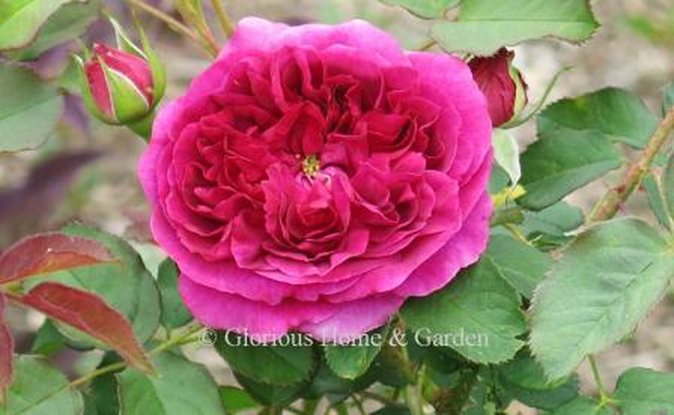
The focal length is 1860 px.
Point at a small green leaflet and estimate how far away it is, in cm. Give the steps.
Position in the image: (471, 315)
Endpoints: (403, 307), (524, 321)
Apparent span = √((524 − 403)² + (321 − 307)²) = 122 px
True span ≈ 3.2 cm
Distance from the camera = focal length × true span / apparent span = 1860 × 3.2 / 122 = 48.8 cm
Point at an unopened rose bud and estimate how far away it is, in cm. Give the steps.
Position in the image: (122, 81)
Endpoints: (118, 24), (124, 124)
Apparent span = √((124 − 118)² + (124 − 24)²) = 100 px
True span ≈ 2.8 cm
Distance from the camera = focal length × true span / apparent span = 1860 × 2.8 / 100 = 52.1 cm
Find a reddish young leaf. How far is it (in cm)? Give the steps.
Position in the image: (88, 319)
Endpoints: (35, 287), (151, 364)
Apparent span = √((151 − 35)² + (364 − 287)²) = 139 px
True span ≈ 3.6 cm
Distance from the camera = focal length × true span / apparent span = 1860 × 3.6 / 139 = 48.2 cm
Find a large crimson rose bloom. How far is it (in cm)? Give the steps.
Position in the image: (318, 181)
Endpoints: (155, 232), (489, 124)
Apparent span = √((489 − 155)² + (232 − 124)²) = 351 px
True span ≈ 9.3 cm
Distance from the camera = focal length × true span / apparent span = 1860 × 9.3 / 351 = 49.3 cm
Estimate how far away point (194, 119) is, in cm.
50.1
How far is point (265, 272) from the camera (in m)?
0.49
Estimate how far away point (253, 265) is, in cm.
49.1
